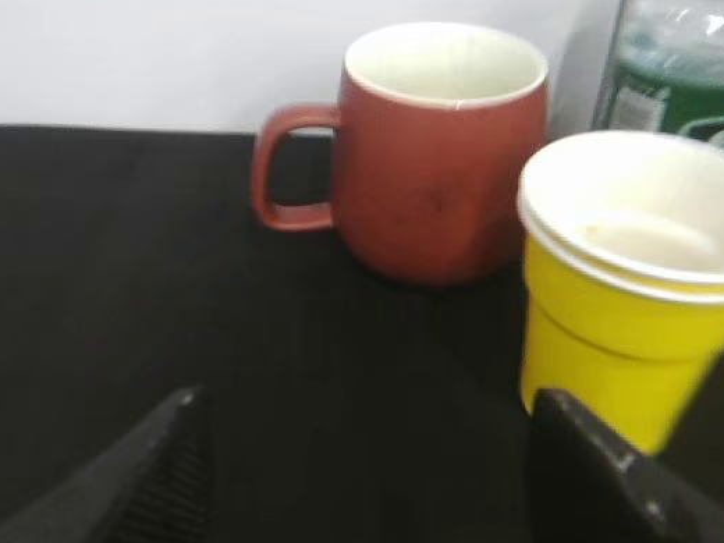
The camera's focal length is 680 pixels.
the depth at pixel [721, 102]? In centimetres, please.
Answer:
25.3 cm
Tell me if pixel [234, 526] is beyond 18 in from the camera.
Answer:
Nope
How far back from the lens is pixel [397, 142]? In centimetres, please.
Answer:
23.0 cm
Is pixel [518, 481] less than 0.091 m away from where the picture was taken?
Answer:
Nope
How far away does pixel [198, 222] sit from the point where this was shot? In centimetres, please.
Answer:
30.1 cm
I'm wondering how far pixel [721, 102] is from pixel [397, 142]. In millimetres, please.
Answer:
123 mm
